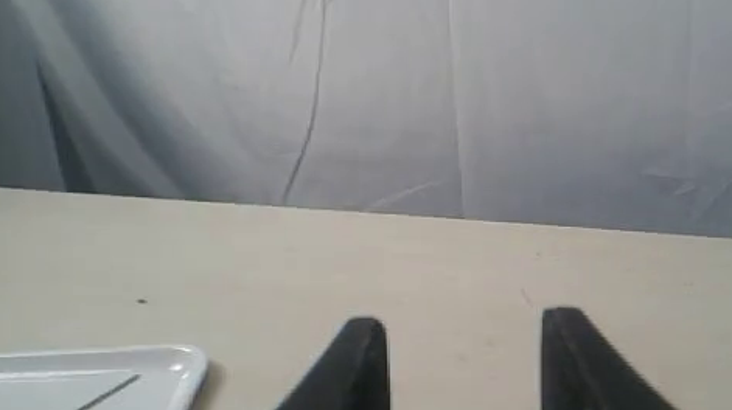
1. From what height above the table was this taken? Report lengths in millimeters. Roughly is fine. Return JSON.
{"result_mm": 298}
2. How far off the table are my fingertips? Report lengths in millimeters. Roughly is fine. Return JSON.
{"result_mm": 227}
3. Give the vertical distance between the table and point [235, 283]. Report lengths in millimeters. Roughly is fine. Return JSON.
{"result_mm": 0}
